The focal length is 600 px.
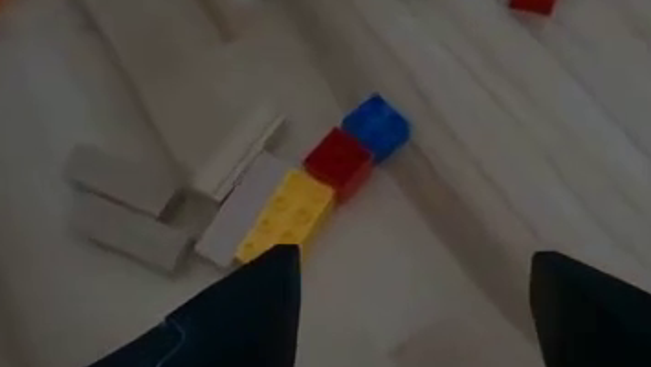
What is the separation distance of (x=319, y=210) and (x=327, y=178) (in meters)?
0.020

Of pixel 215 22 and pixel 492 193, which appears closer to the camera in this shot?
pixel 492 193

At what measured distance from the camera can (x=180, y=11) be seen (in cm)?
45.1

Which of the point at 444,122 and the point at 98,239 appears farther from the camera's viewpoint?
the point at 444,122

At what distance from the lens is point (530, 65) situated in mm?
405

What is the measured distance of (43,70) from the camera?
441 millimetres

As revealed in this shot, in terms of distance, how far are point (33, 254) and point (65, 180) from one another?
0.051 meters

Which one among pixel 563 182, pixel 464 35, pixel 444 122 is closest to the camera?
pixel 563 182

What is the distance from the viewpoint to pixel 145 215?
0.373 meters

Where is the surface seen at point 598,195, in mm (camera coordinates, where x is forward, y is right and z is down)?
(364, 173, 8)

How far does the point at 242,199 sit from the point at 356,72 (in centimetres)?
12.3

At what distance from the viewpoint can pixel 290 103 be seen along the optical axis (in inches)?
16.18

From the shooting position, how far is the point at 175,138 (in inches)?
16.10

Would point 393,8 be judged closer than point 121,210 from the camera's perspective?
No

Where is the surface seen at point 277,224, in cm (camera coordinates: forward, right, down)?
(35.7, -2.8, 2.4)

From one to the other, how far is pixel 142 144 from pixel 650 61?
35.5cm

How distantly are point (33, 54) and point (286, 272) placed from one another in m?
0.425

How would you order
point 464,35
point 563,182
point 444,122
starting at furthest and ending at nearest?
point 464,35
point 444,122
point 563,182

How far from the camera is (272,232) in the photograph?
0.354 m

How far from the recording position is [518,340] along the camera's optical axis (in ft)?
1.102

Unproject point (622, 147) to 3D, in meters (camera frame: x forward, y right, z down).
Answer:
(0.375, 0.194, -0.023)

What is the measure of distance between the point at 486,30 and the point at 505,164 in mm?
106

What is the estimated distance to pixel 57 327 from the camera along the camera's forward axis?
0.366 meters
